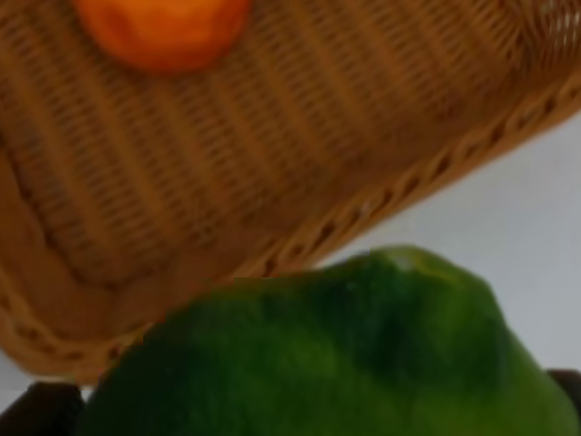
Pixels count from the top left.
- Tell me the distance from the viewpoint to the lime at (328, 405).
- 8.0 cm
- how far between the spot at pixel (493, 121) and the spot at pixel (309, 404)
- 26.7 cm
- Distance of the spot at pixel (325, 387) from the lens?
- 8.1 cm
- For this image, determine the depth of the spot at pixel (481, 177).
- 38.3 cm
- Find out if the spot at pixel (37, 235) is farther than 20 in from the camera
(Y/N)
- N
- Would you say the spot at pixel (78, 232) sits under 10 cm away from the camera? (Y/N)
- N
